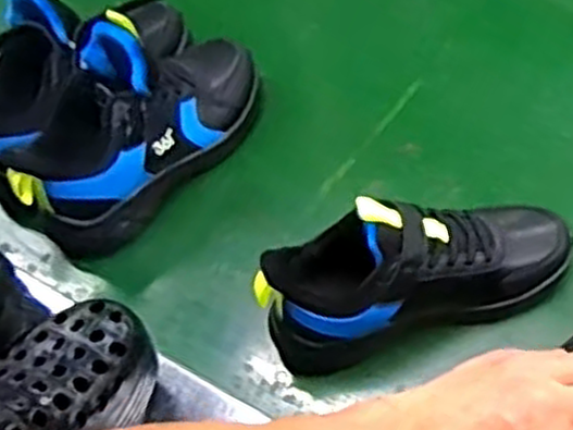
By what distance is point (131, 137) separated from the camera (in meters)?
0.68

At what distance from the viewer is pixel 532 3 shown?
2.601 ft

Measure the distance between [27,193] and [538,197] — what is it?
408 millimetres

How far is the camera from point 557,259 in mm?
586

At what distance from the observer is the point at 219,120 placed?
0.74 meters

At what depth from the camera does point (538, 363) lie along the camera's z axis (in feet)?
1.37

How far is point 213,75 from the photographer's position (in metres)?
0.75

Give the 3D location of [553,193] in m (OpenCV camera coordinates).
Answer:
(0.232, -0.020, 0.673)

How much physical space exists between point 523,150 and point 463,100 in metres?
0.08

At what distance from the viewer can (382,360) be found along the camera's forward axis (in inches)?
24.23

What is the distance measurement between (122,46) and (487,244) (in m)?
0.31

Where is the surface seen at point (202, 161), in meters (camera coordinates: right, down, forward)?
(-0.068, -0.044, 0.737)

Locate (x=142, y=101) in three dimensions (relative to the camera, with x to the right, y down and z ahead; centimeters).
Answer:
(-10.8, -8.8, 69.1)

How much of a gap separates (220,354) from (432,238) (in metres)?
0.21

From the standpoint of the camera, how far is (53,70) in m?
0.71

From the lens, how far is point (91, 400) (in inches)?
19.26
